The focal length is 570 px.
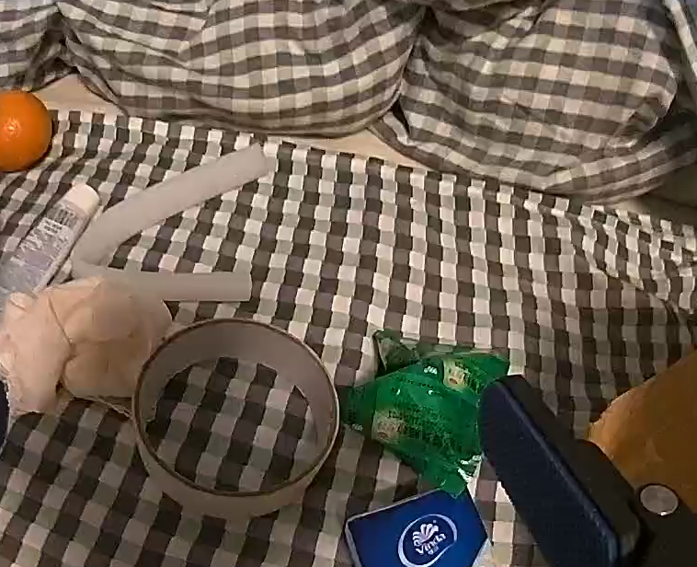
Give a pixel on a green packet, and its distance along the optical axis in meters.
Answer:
(421, 403), 0.232 meters

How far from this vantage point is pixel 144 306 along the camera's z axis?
0.22 metres

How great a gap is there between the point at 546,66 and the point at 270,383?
0.791ft

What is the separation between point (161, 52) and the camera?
331mm

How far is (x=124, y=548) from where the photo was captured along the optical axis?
19.8 cm

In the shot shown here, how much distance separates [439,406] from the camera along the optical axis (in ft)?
0.76

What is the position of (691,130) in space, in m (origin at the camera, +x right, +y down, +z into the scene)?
(0.234, -0.091, 0.321)

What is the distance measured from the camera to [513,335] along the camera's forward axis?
29.3 cm

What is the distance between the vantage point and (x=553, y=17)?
0.31 metres

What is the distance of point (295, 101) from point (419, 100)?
87 millimetres

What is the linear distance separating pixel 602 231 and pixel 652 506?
0.968ft

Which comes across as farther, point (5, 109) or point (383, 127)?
point (383, 127)

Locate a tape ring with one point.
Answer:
(228, 495)

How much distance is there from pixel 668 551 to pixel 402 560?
0.493ft

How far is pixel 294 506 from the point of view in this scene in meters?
0.23

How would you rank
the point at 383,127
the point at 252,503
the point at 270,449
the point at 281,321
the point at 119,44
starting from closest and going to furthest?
the point at 252,503, the point at 270,449, the point at 281,321, the point at 119,44, the point at 383,127

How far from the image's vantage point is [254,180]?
13.37 inches

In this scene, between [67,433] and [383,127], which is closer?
[67,433]

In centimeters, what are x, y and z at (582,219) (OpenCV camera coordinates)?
(15.1, -3.6, 34.2)
